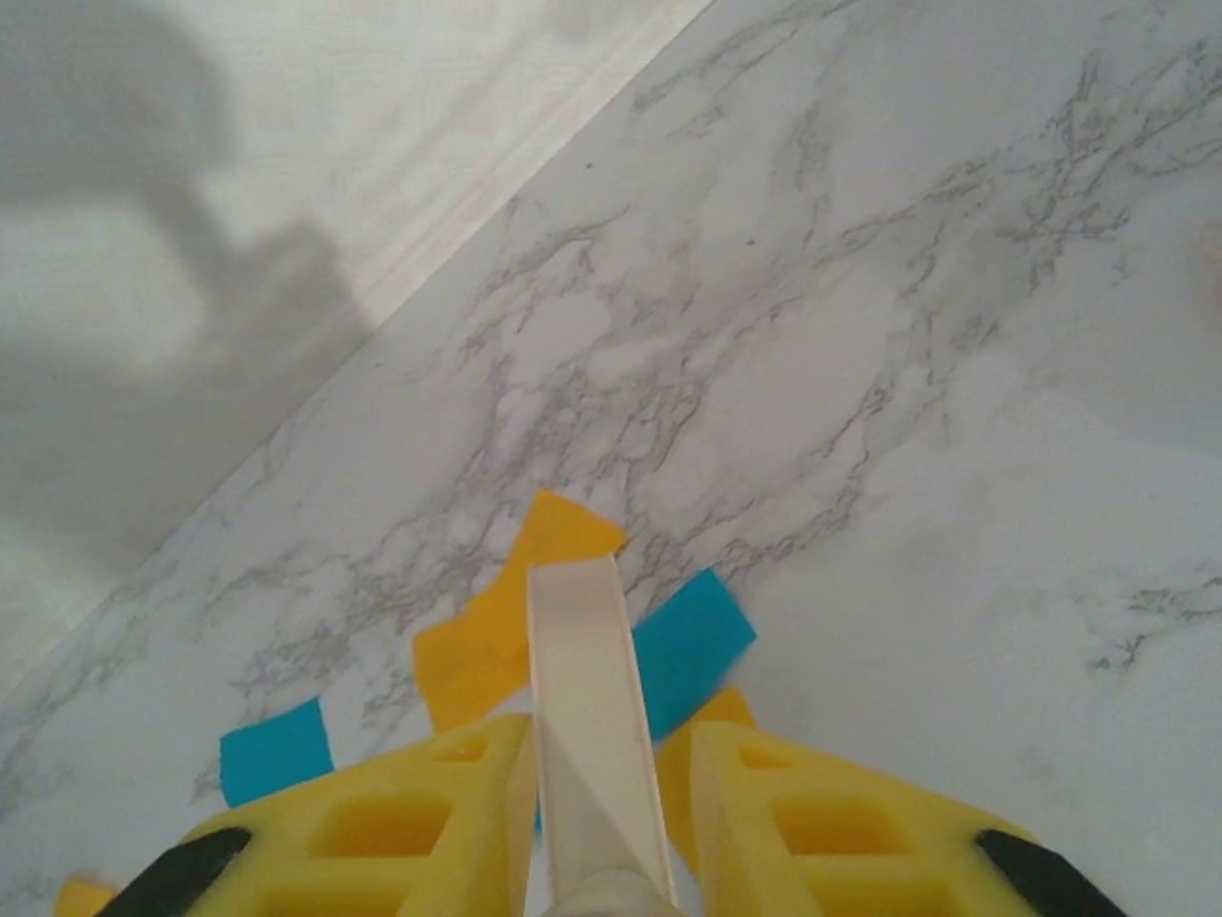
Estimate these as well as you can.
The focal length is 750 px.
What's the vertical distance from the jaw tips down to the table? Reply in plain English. The tool tip's height over the table is 15.9 centimetres.
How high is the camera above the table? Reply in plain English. The lens's height over the table is 24.5 centimetres.
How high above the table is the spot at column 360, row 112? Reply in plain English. Measured up from the table, the spot at column 360, row 112 is at 9.0 centimetres.
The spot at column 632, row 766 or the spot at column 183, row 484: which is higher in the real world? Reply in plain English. Of the spot at column 632, row 766 and the spot at column 183, row 484, the spot at column 632, row 766 is higher.
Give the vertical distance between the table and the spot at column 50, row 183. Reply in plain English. The spot at column 50, row 183 is 16.0 centimetres above the table.
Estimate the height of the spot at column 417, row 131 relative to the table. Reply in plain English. Measured up from the table, the spot at column 417, row 131 is at 6.3 centimetres.
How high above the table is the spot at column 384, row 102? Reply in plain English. Measured up from the table, the spot at column 384, row 102 is at 8.4 centimetres.
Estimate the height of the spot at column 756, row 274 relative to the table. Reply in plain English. The spot at column 756, row 274 is 0.0 centimetres above the table.
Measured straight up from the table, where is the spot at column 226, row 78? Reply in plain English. Relative to the table, the height of the spot at column 226, row 78 is 13.8 centimetres.
